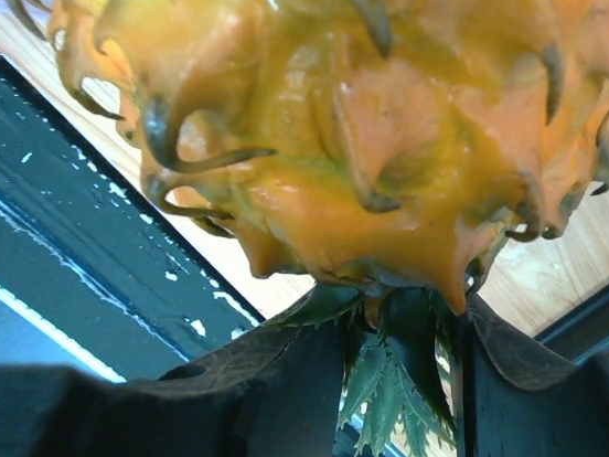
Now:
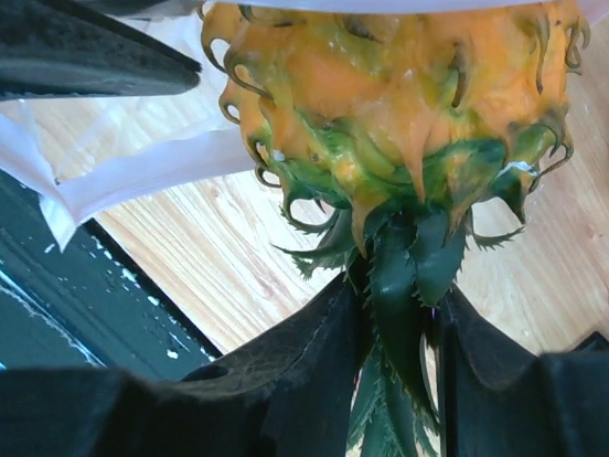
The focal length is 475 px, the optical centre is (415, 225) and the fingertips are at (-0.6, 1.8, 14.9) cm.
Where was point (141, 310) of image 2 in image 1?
[134, 229]
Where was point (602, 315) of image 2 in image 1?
out of view
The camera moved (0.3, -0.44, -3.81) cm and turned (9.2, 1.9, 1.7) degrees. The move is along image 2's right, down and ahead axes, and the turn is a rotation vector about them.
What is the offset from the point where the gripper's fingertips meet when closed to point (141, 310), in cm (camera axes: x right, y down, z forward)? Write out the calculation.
In image 1: (134, 229)
Lens distortion: small
Corrected for the turn = (134, 229) rotated by (-9.2, -1.9, -1.7) degrees = (109, 316)
Shift in x = 109 - 141 = -32 px
Pixels from centre = 109 - 415 = -306 px
Depth = (focal length * move right - pixels from centre * move ahead) / shift = (475 * 0.3 - (-306) * (-3.81)) / (-32) = (142.5 - 1165.86) / (-32) = -1023.36 / (-32) = 32.0 cm
Right of the camera ≈ -18.7 cm
Down from the camera ≈ 5.8 cm
Offset = (right, down, depth) - fingertips = (-18.7, 5.8, 32.0) - (-0.6, 1.8, 14.9) = (-18.1, 4.0, 17.1) cm
Would closing now pinch that exact spot? no
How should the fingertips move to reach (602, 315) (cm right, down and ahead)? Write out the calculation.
In image 1: out of view, so can't triangulate
Depth by eye ≈ 34.0 cm
Right of the camera = (x - centre x) * depth / focal length = (602 - 415) * 34.0 / 475 = 13.4 cm
Down from the camera = (y - centre y) * depth / focal length = (315 - 225) * 34.0 / 475 = 6.4 cm
Offset = (right, down, depth) - fingertips = (13.4, 6.4, 34.0) - (-0.6, 1.8, 14.9) = (14.0, 4.6, 19.1) cm
Would closing now pinch that exact spot? no
